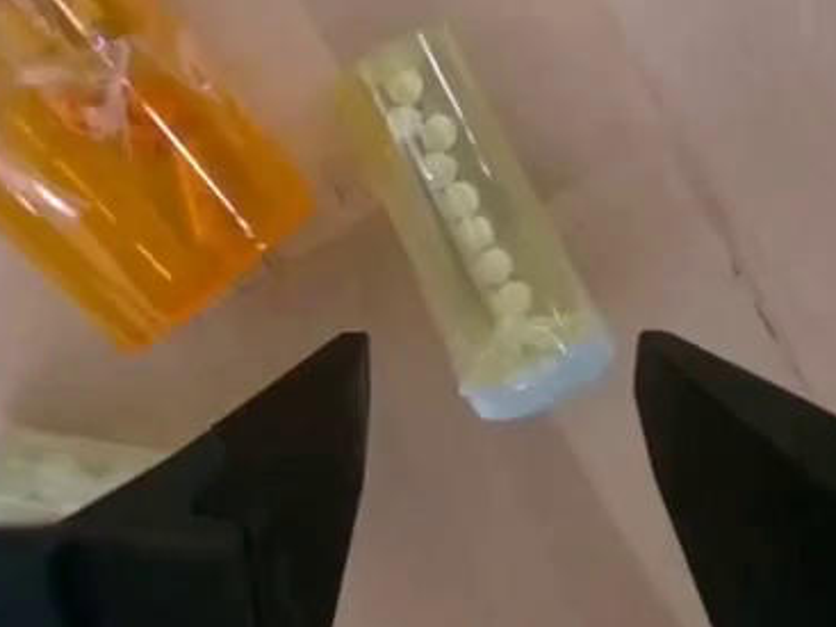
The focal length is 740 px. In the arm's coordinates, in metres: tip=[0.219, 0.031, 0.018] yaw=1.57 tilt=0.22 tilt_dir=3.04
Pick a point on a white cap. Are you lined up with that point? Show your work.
White cap: at (543, 384)
Where the gripper would land: (508, 353)
Error right in the picture ≈ 0.005 m
Error up in the picture ≈ -0.005 m
Picture right, in the arm's axes = (cos(yaw), sin(yaw)) = (cos(1.57), sin(1.57)) = (0.001, 1.000)
Picture up, in the arm's axes = (-sin(yaw), cos(yaw)) = (-1.000, 0.001)
Move = error right · picture right + error up · picture up = 0.005 · (0.001, 1.000) + (-0.005) · (-1.000, 0.001) = (0.005, 0.005) m
New position = tip + move = (0.219, 0.031) + (0.005, 0.005) = (0.224, 0.036) m
Distance to move = √(0.005² + 0.005²) = 0.007 m
Lined up (within 0.02 m)? 0.007 < 0.02, so yes
